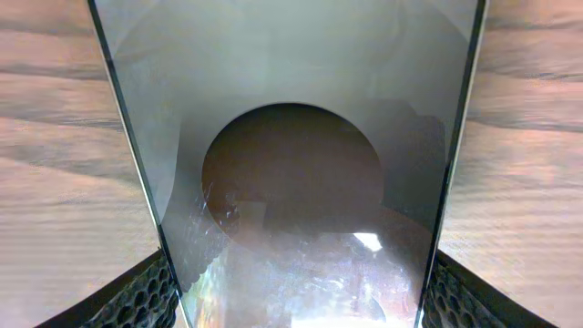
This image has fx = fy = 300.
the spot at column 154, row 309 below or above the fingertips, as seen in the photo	below
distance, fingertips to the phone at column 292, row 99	56 millimetres
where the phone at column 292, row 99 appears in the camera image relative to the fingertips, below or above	above
